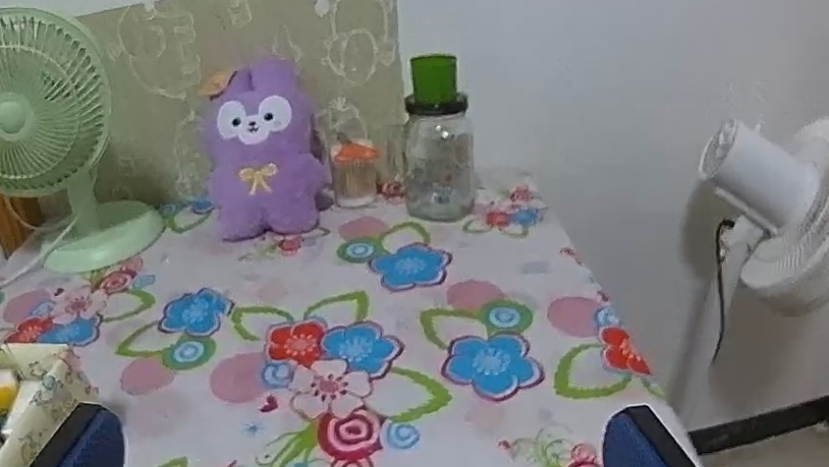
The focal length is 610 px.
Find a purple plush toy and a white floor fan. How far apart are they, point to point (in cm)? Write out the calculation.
Purple plush toy: at (265, 182), depth ≈ 69.5 cm
White floor fan: at (810, 200), depth ≈ 63.5 cm
Offset in the image plane ≈ 70.1 cm
Depth offset = 69.5 - 63.5 = 6.0 cm
Distance = √(offset in the image plane² + depth offset²) = √(70.1² + 6.0²) = 70.4 cm
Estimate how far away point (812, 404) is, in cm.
112.1
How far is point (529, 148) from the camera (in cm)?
82.6
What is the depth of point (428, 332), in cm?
52.3
